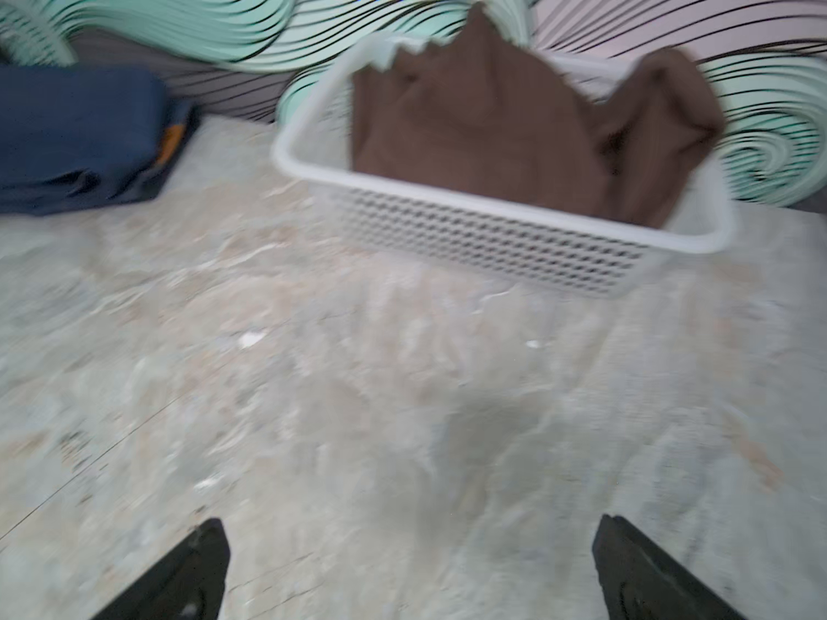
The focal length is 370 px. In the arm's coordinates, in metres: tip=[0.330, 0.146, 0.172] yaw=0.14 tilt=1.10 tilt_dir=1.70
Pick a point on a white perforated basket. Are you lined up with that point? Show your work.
White perforated basket: at (592, 255)
Spot straight below the gripper: (397, 589)
Error right in the image ≈ 0.148 m
Error up in the image ≈ 0.201 m
Image right, in the arm's axes = (cos(yaw), sin(yaw)) = (cos(0.14), sin(0.14)) = (0.990, 0.140)
Image up, in the arm's axes = (-sin(yaw), cos(yaw)) = (-0.140, 0.990)
Move = error right · image right + error up · image up = 0.148 · (0.990, 0.140) + 0.201 · (-0.140, 0.990) = (0.118, 0.220) m
Target = tip + move = (0.330, 0.146) + (0.118, 0.220) = (0.448, 0.366) m
Distance to move = √(0.118² + 0.220²) = 0.250 m
Lined up (within 0.02 m)? 0.250 ≥ 0.02, so no
